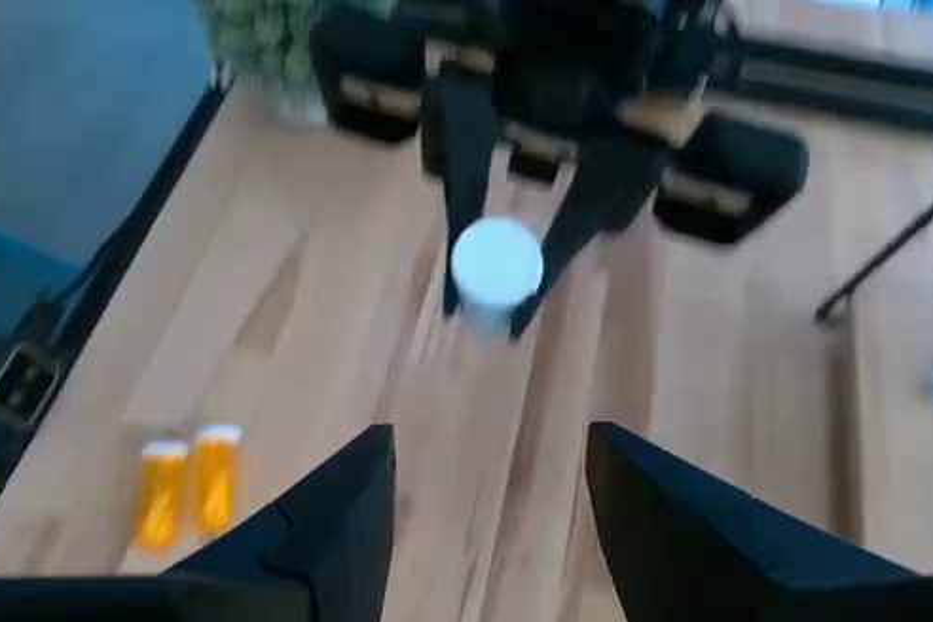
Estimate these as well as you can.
Determine how far the end effector tips are from the orange bottle @ column 167, row 454.
[A] 6.6 inches [B] 26.5 inches [C] 13.2 inches [D] 53.1 inches
C

Does the round white cap @ column 495, row 255 lie closer than 2 inches to the tips of the claw?
[A] No [B] Yes
A

